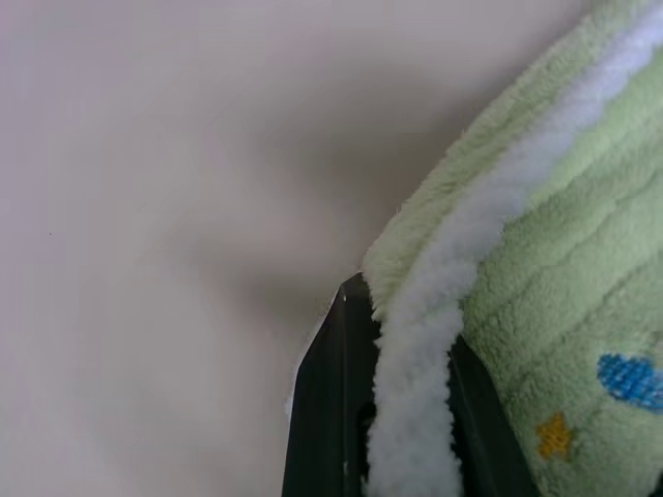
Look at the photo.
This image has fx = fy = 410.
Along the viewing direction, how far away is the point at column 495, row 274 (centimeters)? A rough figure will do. 8
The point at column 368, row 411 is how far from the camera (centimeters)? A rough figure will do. 6
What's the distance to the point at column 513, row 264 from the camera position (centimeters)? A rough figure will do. 8
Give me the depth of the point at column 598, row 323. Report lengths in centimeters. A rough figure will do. 8
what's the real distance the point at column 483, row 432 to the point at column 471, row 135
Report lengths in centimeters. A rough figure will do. 6
